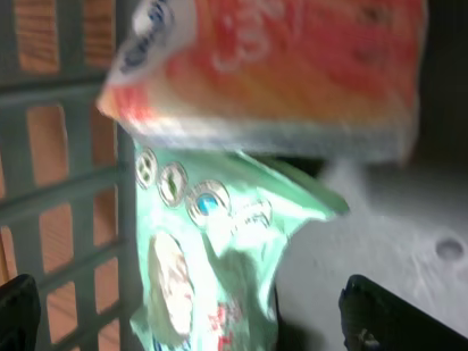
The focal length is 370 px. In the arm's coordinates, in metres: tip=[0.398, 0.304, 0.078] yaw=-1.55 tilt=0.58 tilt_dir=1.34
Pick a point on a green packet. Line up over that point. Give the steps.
Green packet: pixel (225, 203)
Spot straight below the gripper: (221, 259)
Gap right in the picture ≈ 0.001 m
Gap up in the picture ≈ 0.018 m
Picture right, in the arm's axes = (cos(yaw), sin(yaw)) = (cos(-1.55), sin(-1.55)) = (0.021, -1.000)
Picture up, in the arm's axes = (-sin(yaw), cos(yaw)) = (1.000, 0.021)
Move = gap right × picture right + gap up × picture up = 0.001 × (0.021, -1.000) + 0.018 × (1.000, 0.021) = (0.018, -0.001) m
Target = tip + move = (0.398, 0.304) + (0.018, -0.001) = (0.416, 0.303) m
Distance to move = √(0.018² + (-0.001)²) = 0.018 m
Lined up before moving (within 0.02 m)? 0.018 < 0.02, so yes
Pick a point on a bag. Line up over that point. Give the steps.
Bag: pixel (266, 65)
Spot straight below the gripper: (221, 259)
Gap right in the picture ≈ 0.016 m
Gap up in the picture ≈ 0.058 m
Picture right, in the arm's axes = (cos(yaw), sin(yaw)) = (cos(-1.55), sin(-1.55)) = (0.021, -1.000)
Picture up, in the arm's axes = (-sin(yaw), cos(yaw)) = (1.000, 0.021)
Move = gap right × picture right + gap up × picture up = 0.016 × (0.021, -1.000) + 0.058 × (1.000, 0.021) = (0.058, -0.015) m
Target = tip + move = (0.398, 0.304) + (0.058, -0.015) = (0.456, 0.289) m
Distance to move = √(0.058² + (-0.015)²) = 0.060 m
Lined up before moving (within 0.02 m)? 0.060 ≥ 0.02, so no
